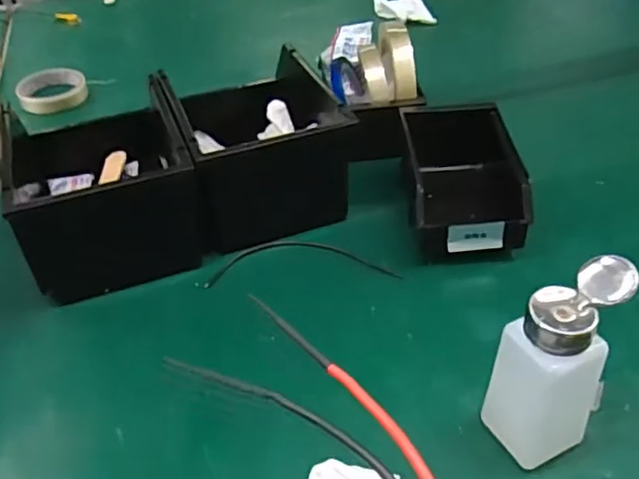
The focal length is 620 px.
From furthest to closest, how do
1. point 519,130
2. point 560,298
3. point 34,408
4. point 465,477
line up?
point 519,130 > point 34,408 > point 465,477 > point 560,298

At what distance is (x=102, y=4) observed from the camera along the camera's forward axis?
3.577 ft

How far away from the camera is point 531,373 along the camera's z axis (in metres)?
0.378

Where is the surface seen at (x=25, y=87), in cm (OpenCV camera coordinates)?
(-39.5, -20.5, 83.0)

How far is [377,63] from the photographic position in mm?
657

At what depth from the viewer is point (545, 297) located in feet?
1.234

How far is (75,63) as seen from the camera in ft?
3.062

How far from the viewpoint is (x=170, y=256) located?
0.578 m

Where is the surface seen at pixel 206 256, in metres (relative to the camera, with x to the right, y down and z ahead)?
(-0.108, 0.017, 0.595)

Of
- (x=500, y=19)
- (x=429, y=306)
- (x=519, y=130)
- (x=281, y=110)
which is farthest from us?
(x=500, y=19)

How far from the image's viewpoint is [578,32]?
1.238 meters

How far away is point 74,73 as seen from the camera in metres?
0.853

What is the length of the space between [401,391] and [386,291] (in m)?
0.106

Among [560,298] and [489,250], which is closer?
[560,298]

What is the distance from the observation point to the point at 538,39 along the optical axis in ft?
4.034

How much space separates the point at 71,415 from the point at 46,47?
0.705 meters

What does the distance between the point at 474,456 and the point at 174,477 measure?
0.694 feet

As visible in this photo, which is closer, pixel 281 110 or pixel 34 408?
pixel 34 408

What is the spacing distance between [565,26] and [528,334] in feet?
3.401

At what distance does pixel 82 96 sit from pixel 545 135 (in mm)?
605

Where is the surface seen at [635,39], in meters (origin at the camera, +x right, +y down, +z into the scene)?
(0.630, -0.398, 1.231)

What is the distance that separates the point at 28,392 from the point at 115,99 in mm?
462

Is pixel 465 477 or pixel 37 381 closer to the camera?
pixel 465 477
